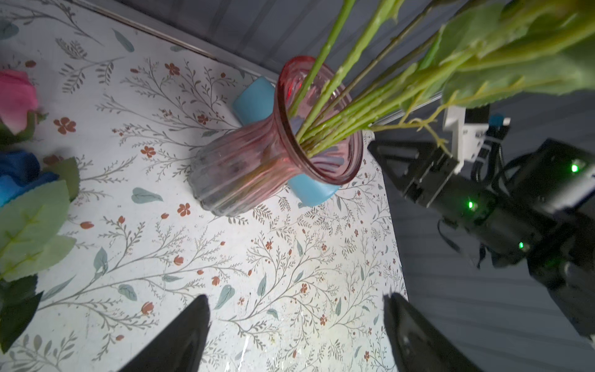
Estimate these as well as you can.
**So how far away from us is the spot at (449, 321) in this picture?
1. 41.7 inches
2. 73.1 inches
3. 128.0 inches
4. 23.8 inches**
4.

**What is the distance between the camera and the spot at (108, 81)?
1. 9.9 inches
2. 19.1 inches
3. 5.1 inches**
1.

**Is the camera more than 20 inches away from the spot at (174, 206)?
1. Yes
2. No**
2.

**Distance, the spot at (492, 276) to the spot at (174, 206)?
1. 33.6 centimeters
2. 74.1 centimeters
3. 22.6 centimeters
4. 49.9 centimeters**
2.

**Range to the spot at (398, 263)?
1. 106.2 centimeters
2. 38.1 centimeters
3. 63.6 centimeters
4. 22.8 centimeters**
3.

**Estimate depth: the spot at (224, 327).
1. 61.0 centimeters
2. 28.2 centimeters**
2.

